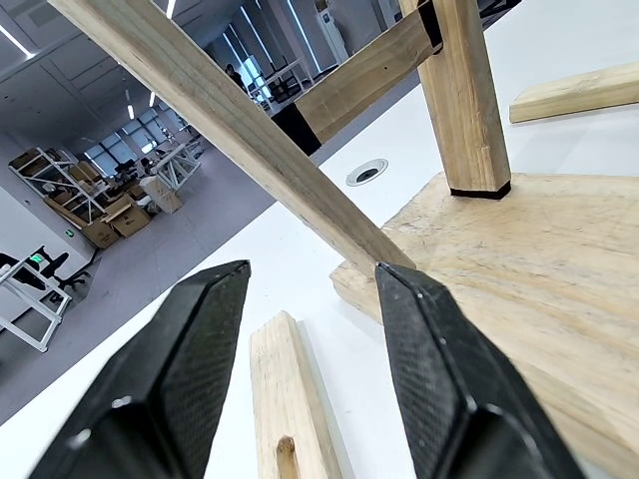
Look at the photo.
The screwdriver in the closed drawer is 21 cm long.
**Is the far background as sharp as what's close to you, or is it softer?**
The background is a bit softer.

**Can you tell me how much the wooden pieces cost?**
No, the photo can't show their price.

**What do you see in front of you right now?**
I see my two dark gripper fingers over a white tabletop with several pieces of light wood, some put together, and a tilted view of an office-like room with cardboard boxes behind.

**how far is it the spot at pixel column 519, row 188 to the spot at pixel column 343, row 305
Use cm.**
14.2 cm.

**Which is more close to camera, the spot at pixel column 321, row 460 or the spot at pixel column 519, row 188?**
The spot at pixel column 321, row 460.

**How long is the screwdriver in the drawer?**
21 cm

